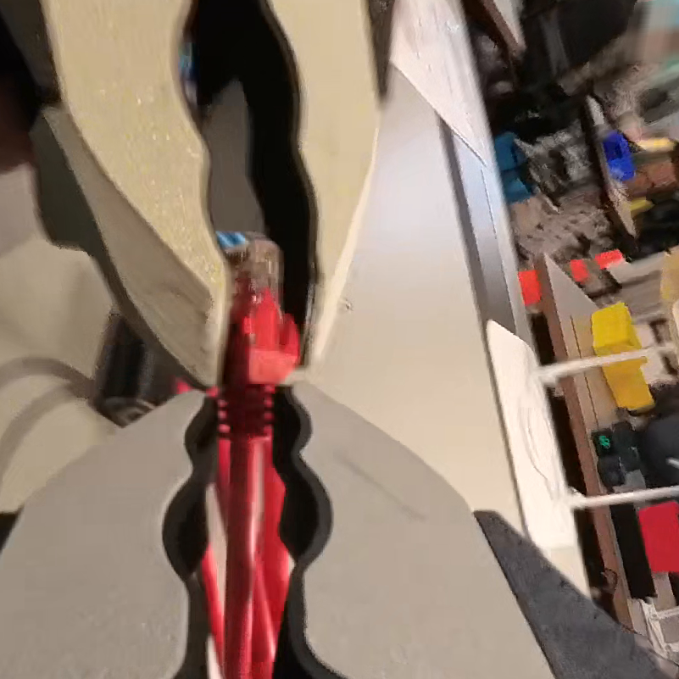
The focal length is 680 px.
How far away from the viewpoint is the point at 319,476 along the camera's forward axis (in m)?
0.10

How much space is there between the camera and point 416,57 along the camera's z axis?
0.76 m

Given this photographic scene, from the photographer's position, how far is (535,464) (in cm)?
69.9

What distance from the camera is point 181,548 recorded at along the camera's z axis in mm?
93

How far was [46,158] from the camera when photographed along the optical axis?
0.12 metres
